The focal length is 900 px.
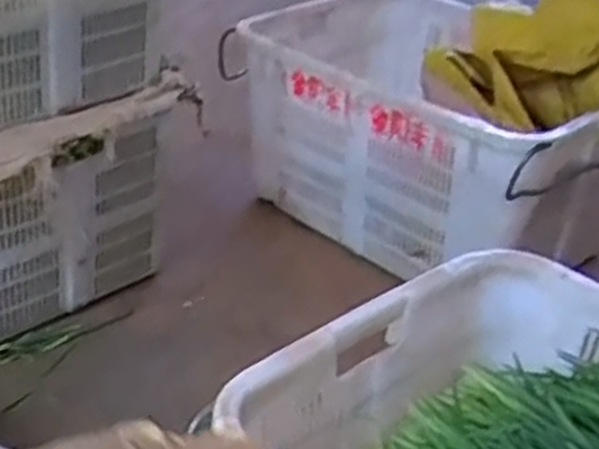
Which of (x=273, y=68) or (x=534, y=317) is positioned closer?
(x=534, y=317)

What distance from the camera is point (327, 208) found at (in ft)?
5.41

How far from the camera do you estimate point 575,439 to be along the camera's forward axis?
85.0 centimetres

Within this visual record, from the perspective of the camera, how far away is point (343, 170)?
1.57 m

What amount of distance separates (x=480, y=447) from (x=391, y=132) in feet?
2.26

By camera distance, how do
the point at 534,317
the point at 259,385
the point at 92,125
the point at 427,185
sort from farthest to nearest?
the point at 427,185 > the point at 92,125 > the point at 534,317 > the point at 259,385

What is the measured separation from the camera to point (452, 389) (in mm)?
1036

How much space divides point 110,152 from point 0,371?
371mm

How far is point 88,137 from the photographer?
4.002 feet

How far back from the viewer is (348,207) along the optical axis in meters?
1.60

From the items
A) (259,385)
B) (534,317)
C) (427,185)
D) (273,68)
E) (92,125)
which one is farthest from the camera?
(273,68)

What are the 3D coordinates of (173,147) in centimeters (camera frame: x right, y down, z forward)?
(-20.3, -12.4, 144.5)

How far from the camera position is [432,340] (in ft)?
3.32

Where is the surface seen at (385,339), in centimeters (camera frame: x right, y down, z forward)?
(9.3, 12.5, 98.7)

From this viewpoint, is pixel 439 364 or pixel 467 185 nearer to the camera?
pixel 439 364

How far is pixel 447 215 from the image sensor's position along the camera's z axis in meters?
1.43

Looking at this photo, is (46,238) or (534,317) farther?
(46,238)

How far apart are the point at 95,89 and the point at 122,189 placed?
0.552ft

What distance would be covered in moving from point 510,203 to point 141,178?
558 mm

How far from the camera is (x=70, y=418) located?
1245 millimetres

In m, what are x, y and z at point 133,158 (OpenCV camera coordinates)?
(-0.252, -0.101, 1.353)

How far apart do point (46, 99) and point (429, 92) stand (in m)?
0.65

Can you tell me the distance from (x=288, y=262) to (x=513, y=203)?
430 millimetres
